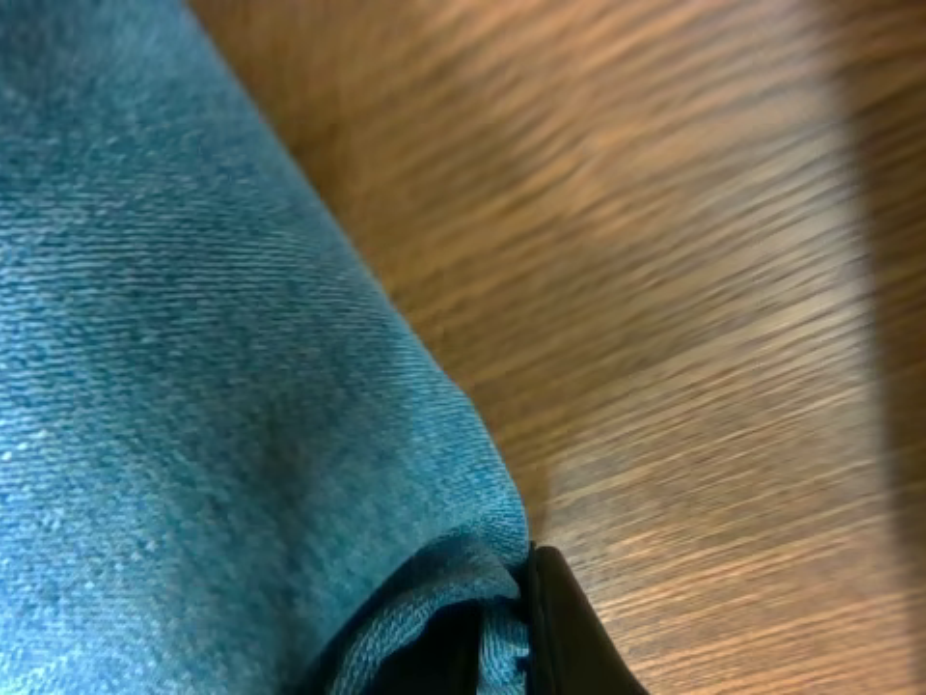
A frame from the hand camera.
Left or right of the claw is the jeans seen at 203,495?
Left.
